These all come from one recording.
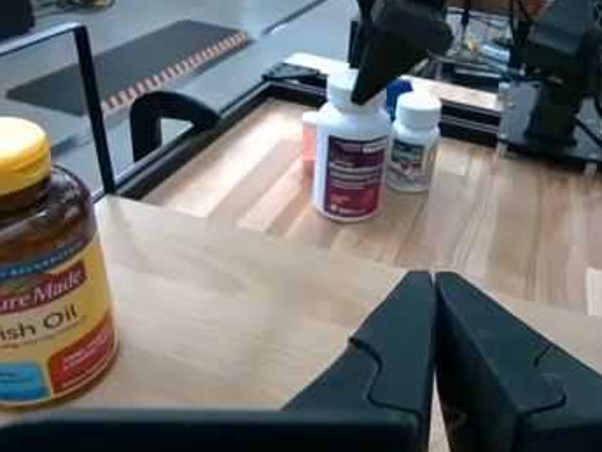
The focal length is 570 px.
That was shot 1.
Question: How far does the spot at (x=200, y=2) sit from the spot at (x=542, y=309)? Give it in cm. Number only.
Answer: 395

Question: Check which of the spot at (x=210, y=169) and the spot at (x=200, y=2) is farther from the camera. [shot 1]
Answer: spot at (x=200, y=2)

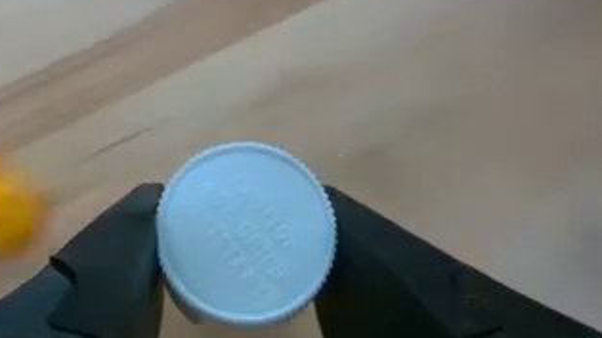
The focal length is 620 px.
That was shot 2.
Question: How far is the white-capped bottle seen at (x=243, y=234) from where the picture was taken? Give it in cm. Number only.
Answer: 9

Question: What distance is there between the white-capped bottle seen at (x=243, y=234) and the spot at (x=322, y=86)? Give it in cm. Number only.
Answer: 9

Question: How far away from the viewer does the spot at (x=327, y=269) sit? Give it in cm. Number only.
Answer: 9

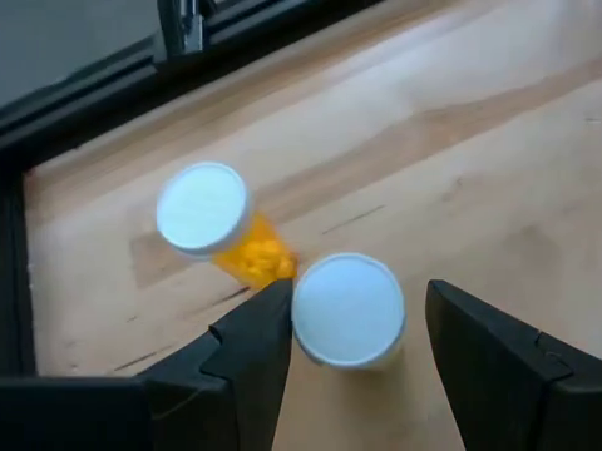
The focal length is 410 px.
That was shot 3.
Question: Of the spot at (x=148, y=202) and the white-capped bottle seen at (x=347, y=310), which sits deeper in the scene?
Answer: spot at (x=148, y=202)

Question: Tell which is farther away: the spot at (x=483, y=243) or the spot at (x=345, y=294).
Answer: spot at (x=483, y=243)

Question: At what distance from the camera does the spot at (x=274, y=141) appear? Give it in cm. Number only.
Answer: 19

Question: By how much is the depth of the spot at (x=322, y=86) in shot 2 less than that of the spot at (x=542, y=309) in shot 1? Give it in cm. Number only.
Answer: 20

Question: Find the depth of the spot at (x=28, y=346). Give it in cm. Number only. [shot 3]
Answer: 18

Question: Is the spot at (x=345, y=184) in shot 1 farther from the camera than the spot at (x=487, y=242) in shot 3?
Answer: yep

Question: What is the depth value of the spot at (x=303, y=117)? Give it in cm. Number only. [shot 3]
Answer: 19

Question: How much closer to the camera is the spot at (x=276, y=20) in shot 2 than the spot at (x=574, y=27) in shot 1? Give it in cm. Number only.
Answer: 35

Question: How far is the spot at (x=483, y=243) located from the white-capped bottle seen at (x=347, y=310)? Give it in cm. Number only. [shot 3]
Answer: 8

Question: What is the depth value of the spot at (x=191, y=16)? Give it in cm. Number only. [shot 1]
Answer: 365

